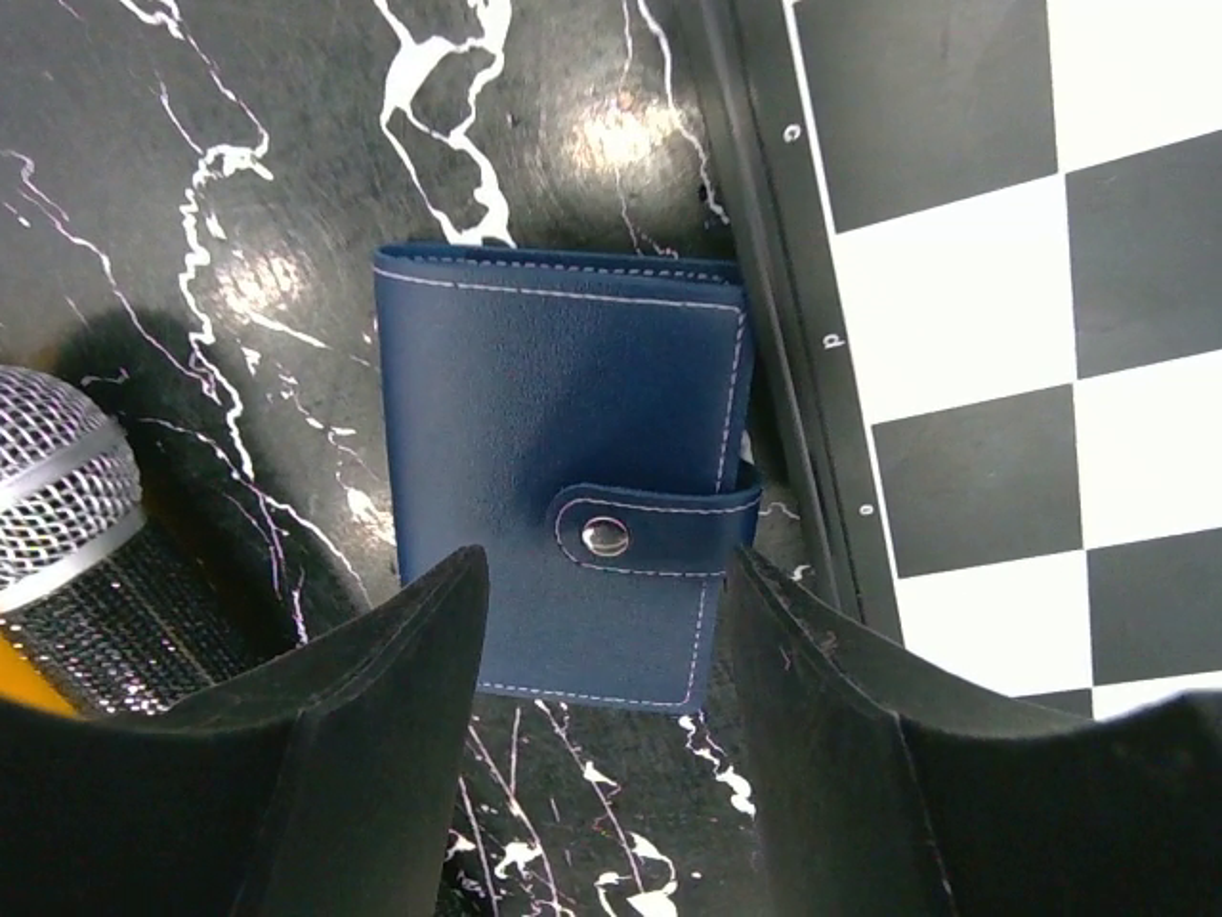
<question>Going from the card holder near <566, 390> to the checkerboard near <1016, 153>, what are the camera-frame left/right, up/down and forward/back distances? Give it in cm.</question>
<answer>Right by 7.2 cm, then up by 3.5 cm, then back by 2.5 cm.</answer>
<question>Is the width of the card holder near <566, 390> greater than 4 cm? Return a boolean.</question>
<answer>True</answer>
